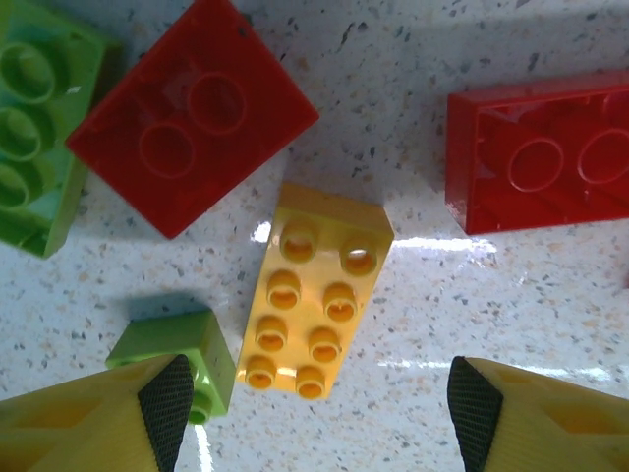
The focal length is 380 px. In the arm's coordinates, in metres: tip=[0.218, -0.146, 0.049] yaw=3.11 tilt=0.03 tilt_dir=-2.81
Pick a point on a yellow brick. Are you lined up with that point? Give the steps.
Yellow brick: at (313, 295)
Spot straight below the gripper: (317, 322)
Offset right in the picture ≈ -0.001 m
Offset up in the picture ≈ 0.010 m
Picture right, in the arm's axes = (cos(yaw), sin(yaw)) = (cos(3.11), sin(3.11)) = (-1.000, 0.032)
Picture up, in the arm's axes = (-sin(yaw), cos(yaw)) = (-0.032, -1.000)
Move = offset right * picture right + offset up * picture up = -0.001 * (-1.000, 0.032) + 0.010 * (-0.032, -1.000) = (0.001, -0.010) m
New position = tip + move = (0.218, -0.146) + (0.001, -0.010) = (0.219, -0.156) m
Length of the move = sqrt(0.001^2 + (-0.010)^2) = 0.010 m
Lined up (within 0.02 m)? 0.010 < 0.02, so yes
